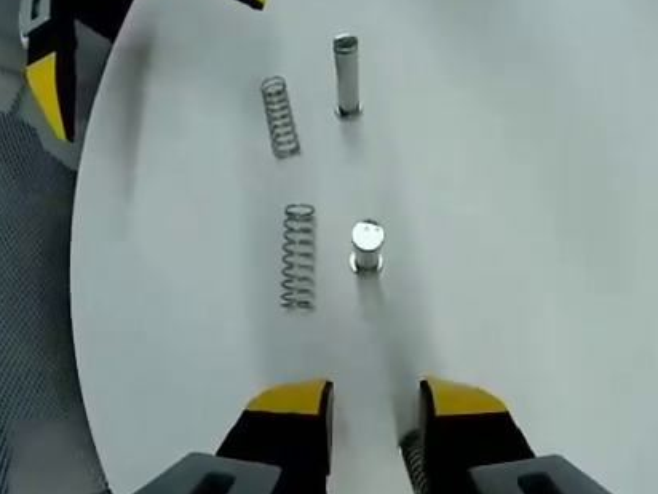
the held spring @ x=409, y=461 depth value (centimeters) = 14
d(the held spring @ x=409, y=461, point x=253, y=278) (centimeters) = 12
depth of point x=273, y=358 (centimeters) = 16
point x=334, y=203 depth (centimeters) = 18
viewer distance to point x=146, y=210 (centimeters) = 19
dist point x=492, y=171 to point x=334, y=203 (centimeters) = 9
